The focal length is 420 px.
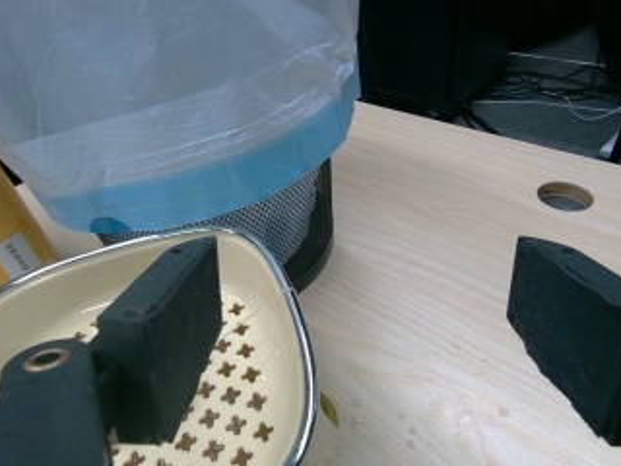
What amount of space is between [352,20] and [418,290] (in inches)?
7.92

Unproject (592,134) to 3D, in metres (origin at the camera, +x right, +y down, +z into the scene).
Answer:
(1.143, -0.397, 1.650)

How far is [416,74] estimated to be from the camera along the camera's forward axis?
5.800 ft

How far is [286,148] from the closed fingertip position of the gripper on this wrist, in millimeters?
103

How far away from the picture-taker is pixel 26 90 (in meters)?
0.185

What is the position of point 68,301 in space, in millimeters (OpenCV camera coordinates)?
(-116, 33, 207)

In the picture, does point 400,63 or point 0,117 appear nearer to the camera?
point 0,117

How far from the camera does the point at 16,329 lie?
7.69 inches

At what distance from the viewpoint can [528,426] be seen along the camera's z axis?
0.792 ft

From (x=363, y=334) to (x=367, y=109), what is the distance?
395 millimetres

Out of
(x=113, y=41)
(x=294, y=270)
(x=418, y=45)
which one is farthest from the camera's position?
(x=418, y=45)

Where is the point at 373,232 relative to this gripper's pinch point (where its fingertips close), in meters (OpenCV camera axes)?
(0.046, -0.007, 0.285)

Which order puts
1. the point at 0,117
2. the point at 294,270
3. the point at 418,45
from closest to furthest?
1. the point at 0,117
2. the point at 294,270
3. the point at 418,45

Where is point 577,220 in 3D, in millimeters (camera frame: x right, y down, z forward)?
(244, -12, 373)

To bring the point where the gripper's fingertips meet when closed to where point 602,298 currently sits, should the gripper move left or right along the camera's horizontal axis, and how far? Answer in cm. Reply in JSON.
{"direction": "right", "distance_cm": 3.5}

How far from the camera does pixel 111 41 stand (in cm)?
16.8

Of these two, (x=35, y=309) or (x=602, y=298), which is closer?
(x=602, y=298)

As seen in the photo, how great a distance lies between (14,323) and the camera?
0.640 feet

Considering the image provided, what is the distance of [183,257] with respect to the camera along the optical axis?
0.291ft

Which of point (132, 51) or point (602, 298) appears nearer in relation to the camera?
point (602, 298)

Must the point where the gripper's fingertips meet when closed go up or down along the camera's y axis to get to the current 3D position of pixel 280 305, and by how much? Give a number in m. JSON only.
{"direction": "down", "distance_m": 0.024}

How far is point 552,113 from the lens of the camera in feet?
5.969

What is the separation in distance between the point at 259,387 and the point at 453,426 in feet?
0.468

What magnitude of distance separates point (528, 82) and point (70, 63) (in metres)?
2.370

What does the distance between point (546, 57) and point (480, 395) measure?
7.783 ft

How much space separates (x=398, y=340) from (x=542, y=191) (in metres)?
0.243

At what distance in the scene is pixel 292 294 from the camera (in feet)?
0.569
